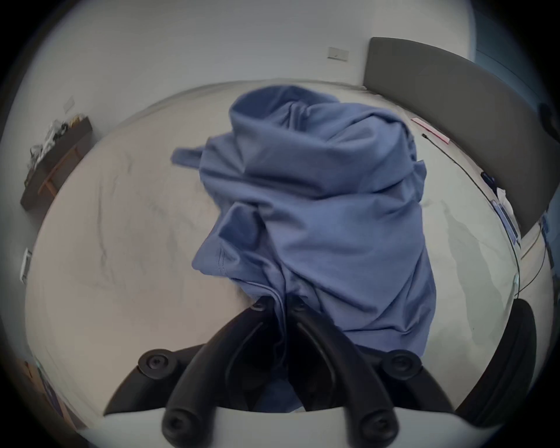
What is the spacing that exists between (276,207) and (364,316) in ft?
0.34

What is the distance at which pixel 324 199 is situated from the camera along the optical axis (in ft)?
0.43

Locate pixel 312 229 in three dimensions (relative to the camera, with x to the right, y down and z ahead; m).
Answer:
(0.023, 0.004, 0.117)

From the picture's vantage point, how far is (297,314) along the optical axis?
78 mm

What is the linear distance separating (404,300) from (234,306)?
5.49 inches

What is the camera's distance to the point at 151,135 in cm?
34.3

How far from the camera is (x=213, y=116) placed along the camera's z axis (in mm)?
368

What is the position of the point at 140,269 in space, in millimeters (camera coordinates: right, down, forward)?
(-150, 48, 132)

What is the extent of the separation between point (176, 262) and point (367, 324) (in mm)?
173

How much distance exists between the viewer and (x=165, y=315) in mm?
109

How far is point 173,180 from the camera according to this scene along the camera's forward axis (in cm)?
20.9

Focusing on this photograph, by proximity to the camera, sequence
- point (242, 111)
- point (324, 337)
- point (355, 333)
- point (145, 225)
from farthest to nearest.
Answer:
1. point (145, 225)
2. point (242, 111)
3. point (355, 333)
4. point (324, 337)

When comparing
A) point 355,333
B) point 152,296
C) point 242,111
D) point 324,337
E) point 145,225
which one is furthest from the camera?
point 145,225

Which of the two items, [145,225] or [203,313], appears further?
[145,225]

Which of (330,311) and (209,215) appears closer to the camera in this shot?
(330,311)

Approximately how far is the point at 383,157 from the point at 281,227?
11.3 centimetres

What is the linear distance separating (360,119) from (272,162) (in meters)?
0.11

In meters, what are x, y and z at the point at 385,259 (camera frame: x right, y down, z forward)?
(0.090, 0.029, 0.122)

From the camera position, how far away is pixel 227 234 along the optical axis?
0.12 m

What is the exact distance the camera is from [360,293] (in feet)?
0.34

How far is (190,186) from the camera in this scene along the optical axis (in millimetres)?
200

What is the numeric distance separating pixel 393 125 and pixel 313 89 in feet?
2.36
